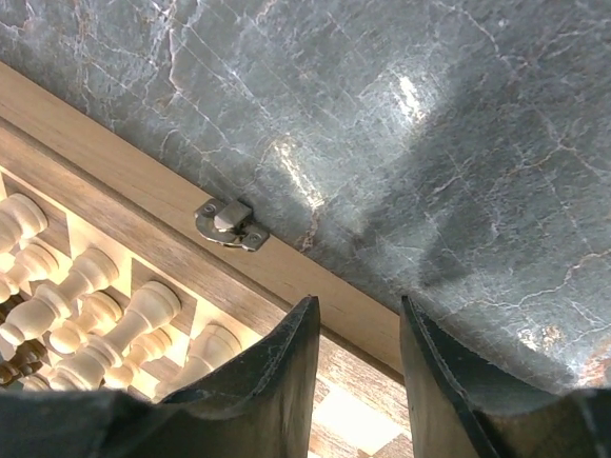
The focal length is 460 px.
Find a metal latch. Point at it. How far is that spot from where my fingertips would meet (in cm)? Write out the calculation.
Where the fingertips would meet: pixel (358, 307), depth ≈ 14.9 cm
Metal latch: pixel (228, 226), depth ≈ 15.5 cm
Ahead = object depth - fingertip depth = 15.5 - 14.9 = 0.6 cm
Right of the fingertips ≈ -4.4 cm
Down from the fingertips ≈ -2.7 cm
Total distance = √(ahead² + right² + down²) = √(0.6² + (-4.4)² + (-2.7)²) = 5.2 cm
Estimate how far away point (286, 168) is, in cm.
14.9
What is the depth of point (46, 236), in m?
0.177
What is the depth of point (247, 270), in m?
0.153
